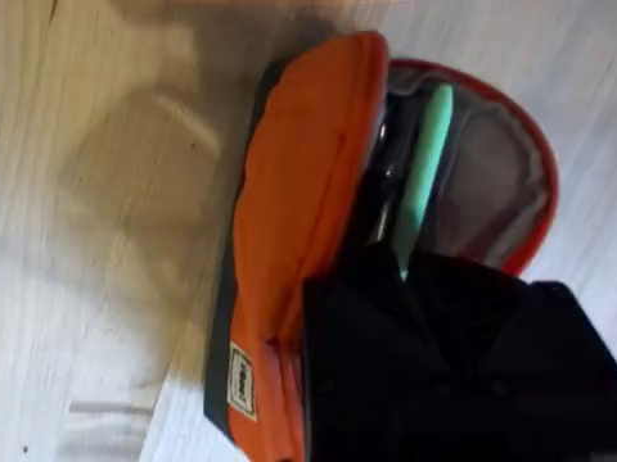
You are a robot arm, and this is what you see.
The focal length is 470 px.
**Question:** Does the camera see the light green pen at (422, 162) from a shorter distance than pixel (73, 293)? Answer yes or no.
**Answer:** yes

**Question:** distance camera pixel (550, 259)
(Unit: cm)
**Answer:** It's 30.9cm away.

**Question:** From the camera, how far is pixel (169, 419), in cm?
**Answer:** I'd say 27.5cm.

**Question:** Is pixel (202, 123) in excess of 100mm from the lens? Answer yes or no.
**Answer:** yes

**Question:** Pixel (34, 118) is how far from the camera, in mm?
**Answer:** Pixel (34, 118) sits about 207mm away.

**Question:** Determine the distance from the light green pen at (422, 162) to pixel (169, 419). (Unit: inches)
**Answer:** 8.2in or so.

